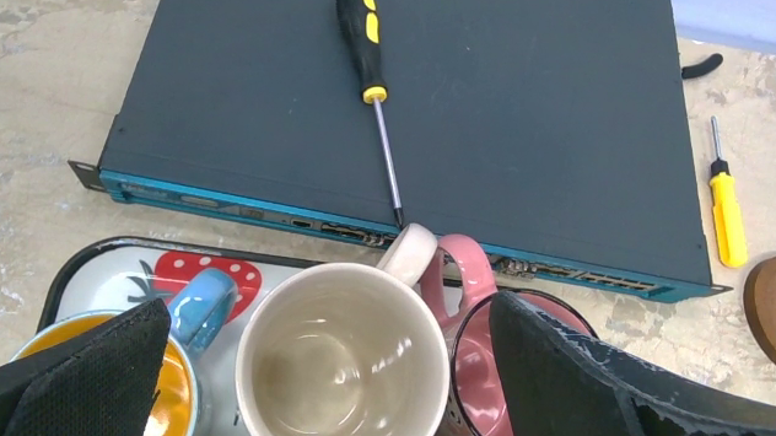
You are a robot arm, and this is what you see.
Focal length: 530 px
- Suppose someone nudged the orange-inside cup located at (166, 431) closer to the gripper. In the camera's view, would it shift right or left?
= right
- Scanning the photo from top to bottom, which of the blue-handled cup located at (201, 305) or the orange-inside cup located at (166, 431) would you reach first?
= the blue-handled cup
